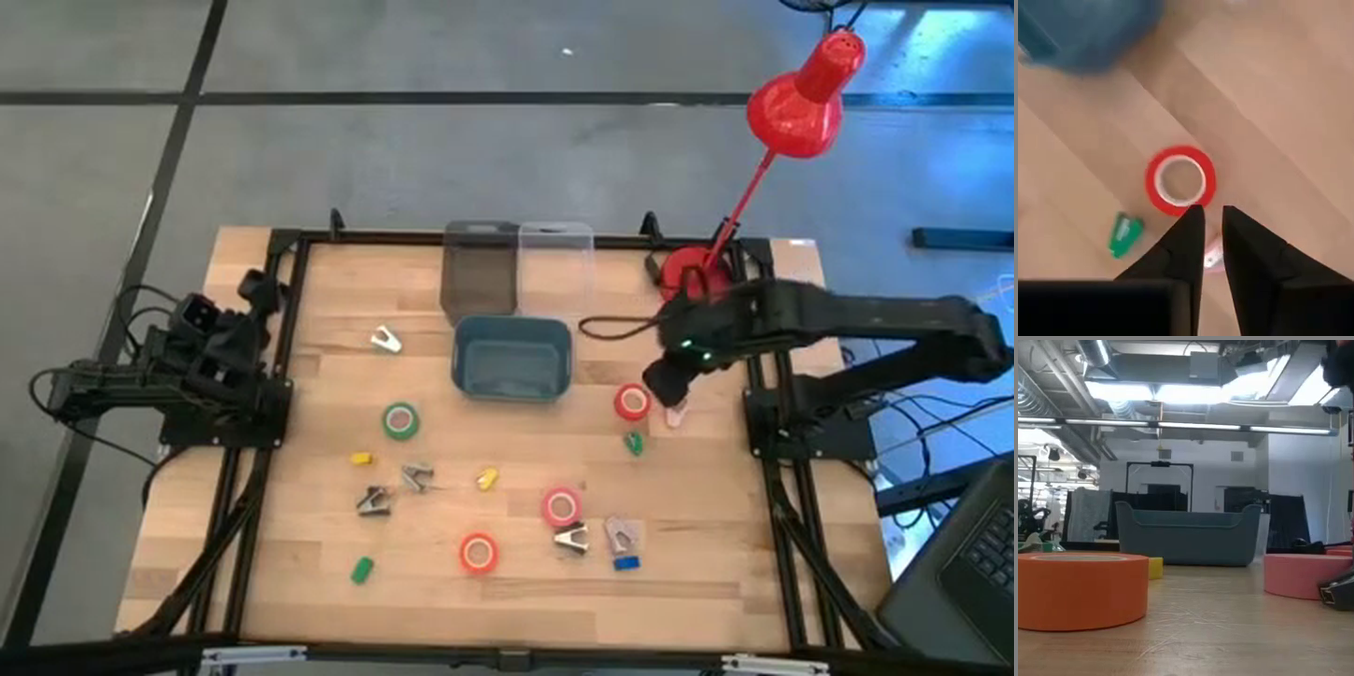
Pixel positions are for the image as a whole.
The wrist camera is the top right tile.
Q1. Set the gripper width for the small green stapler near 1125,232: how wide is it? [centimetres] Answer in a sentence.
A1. Measured across, the small green stapler near 1125,232 comes to 2.5cm.

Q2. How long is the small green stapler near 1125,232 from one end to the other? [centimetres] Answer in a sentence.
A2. The estimated length of the small green stapler near 1125,232 is 3.9cm.

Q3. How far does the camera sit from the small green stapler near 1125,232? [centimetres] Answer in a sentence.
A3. The image puts the small green stapler near 1125,232 at a depth of 27.4cm.

